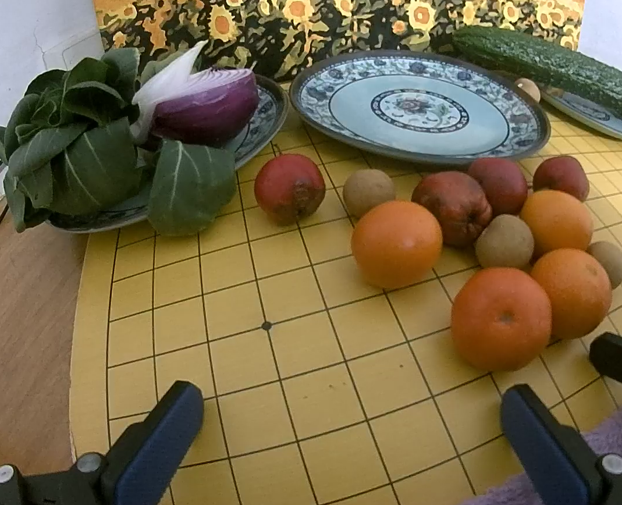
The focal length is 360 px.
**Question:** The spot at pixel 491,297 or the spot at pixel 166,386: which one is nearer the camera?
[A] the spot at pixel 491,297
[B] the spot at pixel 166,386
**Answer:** [A] the spot at pixel 491,297

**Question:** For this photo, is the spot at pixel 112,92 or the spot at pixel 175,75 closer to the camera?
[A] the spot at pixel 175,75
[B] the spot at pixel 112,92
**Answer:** [B] the spot at pixel 112,92

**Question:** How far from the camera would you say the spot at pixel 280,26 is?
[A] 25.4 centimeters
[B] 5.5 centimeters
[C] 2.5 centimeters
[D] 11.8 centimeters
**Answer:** [A] 25.4 centimeters

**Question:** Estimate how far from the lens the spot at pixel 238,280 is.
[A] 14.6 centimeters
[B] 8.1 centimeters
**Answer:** [A] 14.6 centimeters

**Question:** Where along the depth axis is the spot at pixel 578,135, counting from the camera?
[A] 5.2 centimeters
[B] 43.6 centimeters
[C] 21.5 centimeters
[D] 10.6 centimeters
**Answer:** [C] 21.5 centimeters

